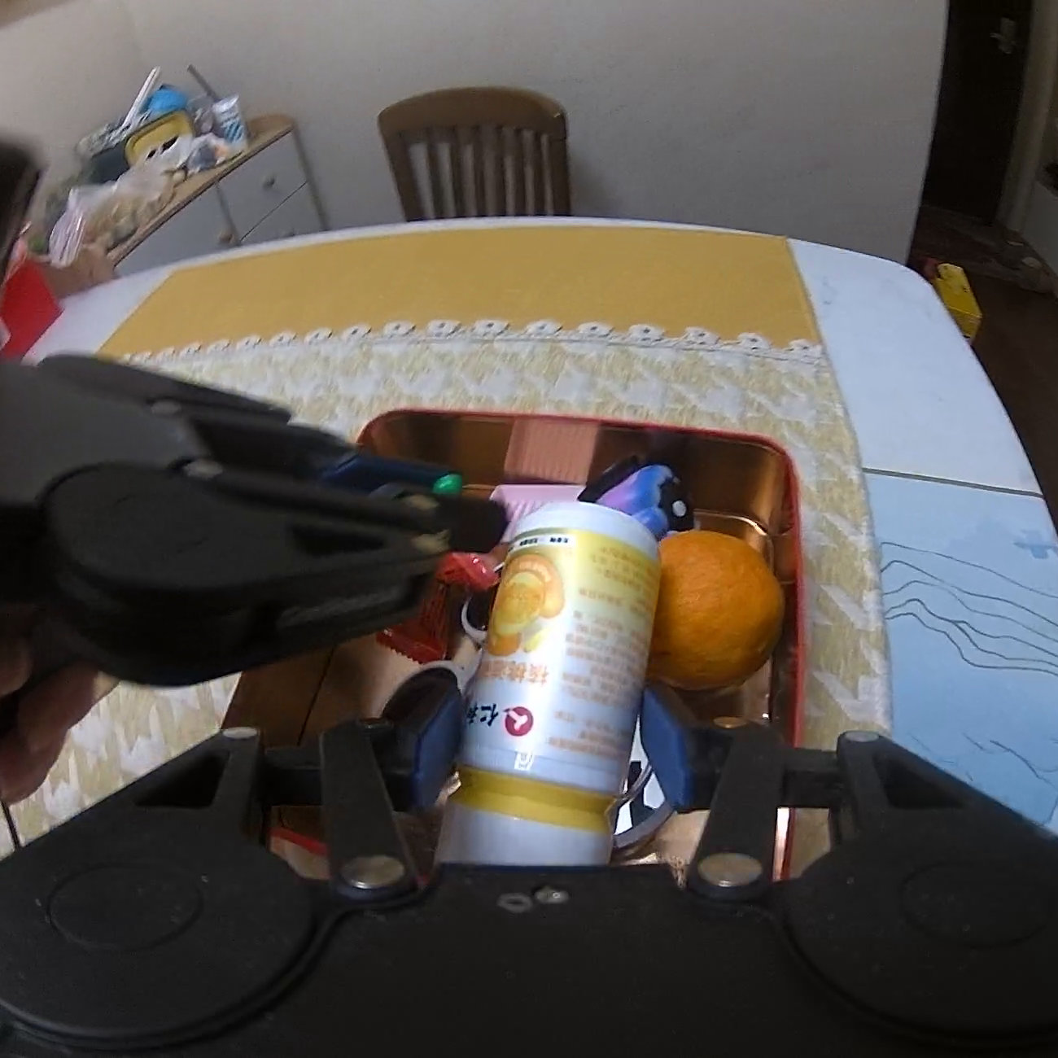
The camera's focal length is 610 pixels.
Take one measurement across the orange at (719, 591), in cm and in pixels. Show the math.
Physical size ≈ 5.0 cm
Endpoints: (711, 688), (725, 535)
Size in the image = √((725 − 711)² + (688 − 535)²) = 154 px
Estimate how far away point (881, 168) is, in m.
0.885
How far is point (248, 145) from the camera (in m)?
0.881
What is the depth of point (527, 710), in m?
0.124
